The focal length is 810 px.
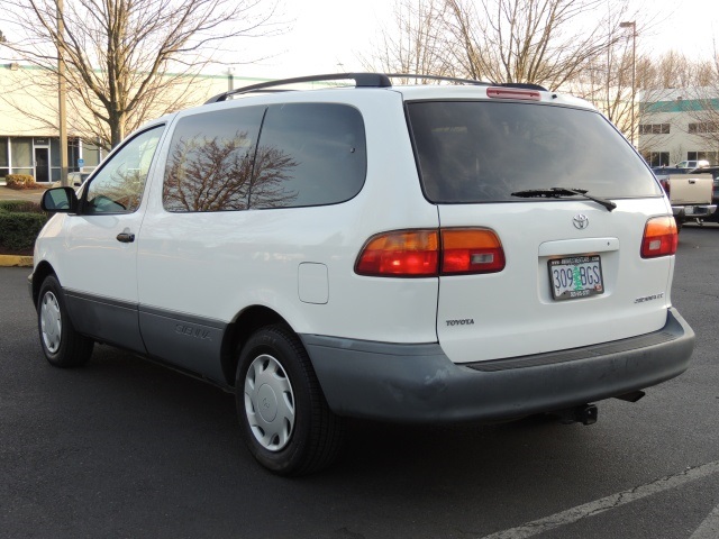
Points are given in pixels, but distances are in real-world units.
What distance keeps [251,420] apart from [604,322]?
5.96ft

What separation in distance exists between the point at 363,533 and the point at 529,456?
1.29 metres

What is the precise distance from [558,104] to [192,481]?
2.61m

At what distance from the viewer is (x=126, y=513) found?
358 cm

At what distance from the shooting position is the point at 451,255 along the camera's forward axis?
3.38 metres

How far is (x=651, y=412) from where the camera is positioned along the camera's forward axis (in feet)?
16.7

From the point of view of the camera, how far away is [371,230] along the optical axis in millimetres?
3455

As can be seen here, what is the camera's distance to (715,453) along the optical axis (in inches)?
171

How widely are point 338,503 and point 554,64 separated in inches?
573

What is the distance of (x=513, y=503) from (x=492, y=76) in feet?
46.9

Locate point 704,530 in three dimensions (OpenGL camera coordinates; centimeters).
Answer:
(145, -109, -340)

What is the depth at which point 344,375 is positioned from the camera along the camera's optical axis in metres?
3.52

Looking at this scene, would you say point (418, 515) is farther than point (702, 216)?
No

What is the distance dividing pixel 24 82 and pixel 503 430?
129 ft

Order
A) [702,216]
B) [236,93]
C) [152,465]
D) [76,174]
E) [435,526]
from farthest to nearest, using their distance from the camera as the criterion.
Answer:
[76,174] → [702,216] → [236,93] → [152,465] → [435,526]

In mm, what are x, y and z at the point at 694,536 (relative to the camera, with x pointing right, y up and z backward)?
(1383, -1101, -3354)

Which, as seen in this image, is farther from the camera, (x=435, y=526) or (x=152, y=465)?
(x=152, y=465)

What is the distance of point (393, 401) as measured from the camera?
3385 millimetres

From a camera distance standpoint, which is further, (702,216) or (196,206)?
(702,216)

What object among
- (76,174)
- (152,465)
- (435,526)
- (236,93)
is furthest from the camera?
(76,174)

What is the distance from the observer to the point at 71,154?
46.9 metres

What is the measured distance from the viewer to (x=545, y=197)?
3.71 m

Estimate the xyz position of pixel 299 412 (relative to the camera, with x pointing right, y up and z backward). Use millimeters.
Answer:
(-280, -668, -3791)
